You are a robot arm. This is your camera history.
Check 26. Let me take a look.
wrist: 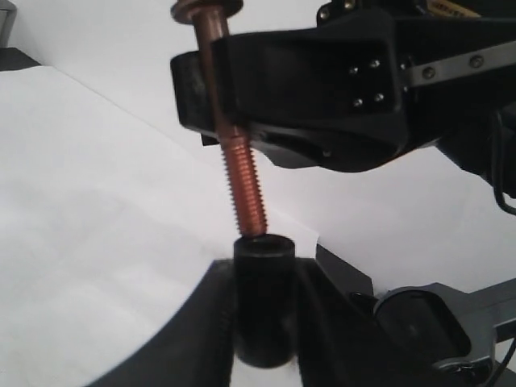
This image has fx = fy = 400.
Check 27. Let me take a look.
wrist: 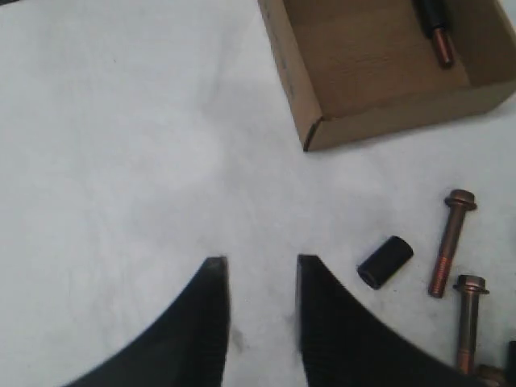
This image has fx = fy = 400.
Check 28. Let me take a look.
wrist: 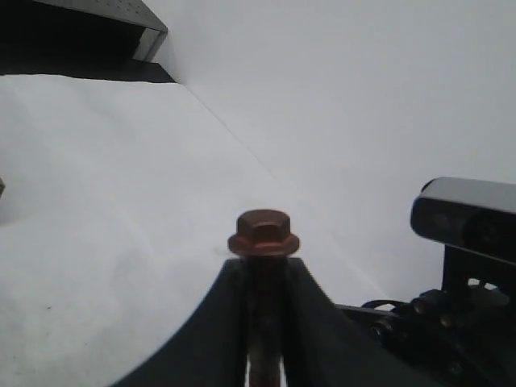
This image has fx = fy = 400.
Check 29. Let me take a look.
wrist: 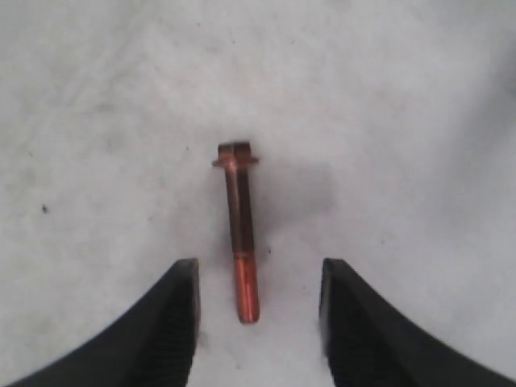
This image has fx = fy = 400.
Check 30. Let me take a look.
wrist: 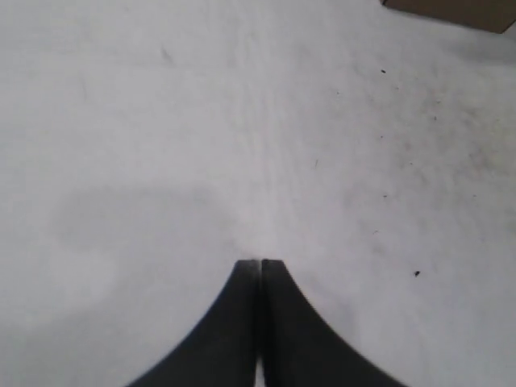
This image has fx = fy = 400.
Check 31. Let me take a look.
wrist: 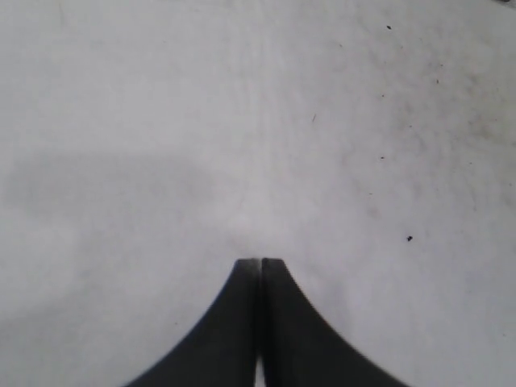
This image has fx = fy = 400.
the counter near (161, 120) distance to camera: 0.205m
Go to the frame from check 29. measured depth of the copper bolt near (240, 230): 0.174m
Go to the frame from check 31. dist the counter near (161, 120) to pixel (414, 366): 0.181m
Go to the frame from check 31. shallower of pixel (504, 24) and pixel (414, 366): Pixel (414, 366)
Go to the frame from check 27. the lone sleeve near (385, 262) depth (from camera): 0.253m
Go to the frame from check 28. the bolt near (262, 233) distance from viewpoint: 0.101m
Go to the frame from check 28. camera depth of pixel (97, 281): 0.375m
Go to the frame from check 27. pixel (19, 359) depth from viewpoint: 0.234m
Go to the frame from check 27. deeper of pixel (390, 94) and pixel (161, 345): Pixel (390, 94)
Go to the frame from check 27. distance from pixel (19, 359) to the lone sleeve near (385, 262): 0.227m
